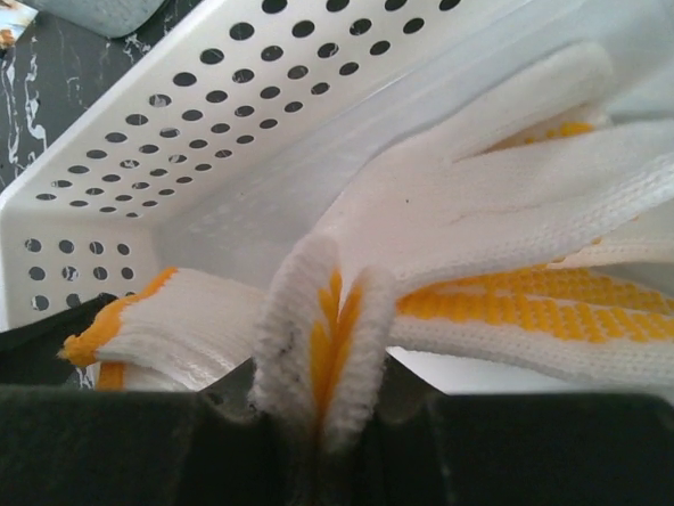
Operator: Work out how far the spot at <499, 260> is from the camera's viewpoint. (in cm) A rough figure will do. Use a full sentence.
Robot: The spot at <499, 260> is at a depth of 12 cm.
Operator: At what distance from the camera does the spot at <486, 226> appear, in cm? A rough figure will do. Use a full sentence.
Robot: Looking through the camera, the spot at <486, 226> is about 13 cm away.
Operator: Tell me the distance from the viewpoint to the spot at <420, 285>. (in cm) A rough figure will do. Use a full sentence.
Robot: The spot at <420, 285> appears at a camera distance of 13 cm.
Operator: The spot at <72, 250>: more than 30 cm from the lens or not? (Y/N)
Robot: N
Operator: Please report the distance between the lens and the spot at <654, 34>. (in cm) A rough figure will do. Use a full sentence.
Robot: Relative to the camera, the spot at <654, 34> sits at a depth of 14 cm.
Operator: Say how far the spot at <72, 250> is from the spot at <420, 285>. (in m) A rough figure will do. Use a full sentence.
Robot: The spot at <420, 285> lies at a distance from the spot at <72, 250> of about 0.19 m.
